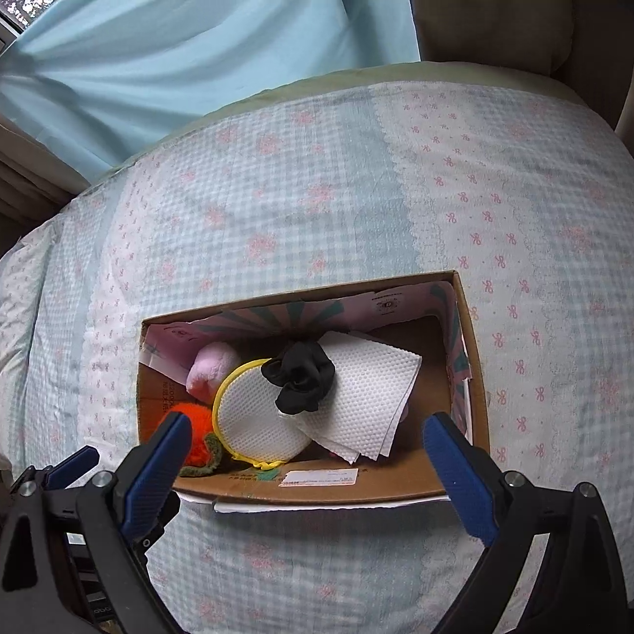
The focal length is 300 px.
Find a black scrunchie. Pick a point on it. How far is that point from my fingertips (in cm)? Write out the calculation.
Where the fingertips would meet: at (307, 416), depth: about 12.9 cm
Black scrunchie: at (299, 378), depth: about 24.1 cm
Ahead = object depth - fingertip depth = 24.1 - 12.9 = 11.2 cm
Right of the fingertips: about -0.6 cm
Down from the fingertips: about 0.0 cm
Distance = sqrt(ahead^2 + right^2 + down^2) = sqrt(11.2^2 + (-0.6)^2 + 0.0^2) = 11.2 cm
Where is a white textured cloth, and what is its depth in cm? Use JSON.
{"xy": [367, 395], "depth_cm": 24.3}
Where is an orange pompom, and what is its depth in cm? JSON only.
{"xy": [200, 431], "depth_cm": 27.1}
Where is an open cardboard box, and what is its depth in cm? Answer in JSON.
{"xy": [475, 390], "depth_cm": 19.2}
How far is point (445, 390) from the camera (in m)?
0.276
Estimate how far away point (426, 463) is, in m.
0.228
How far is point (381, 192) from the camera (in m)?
0.354
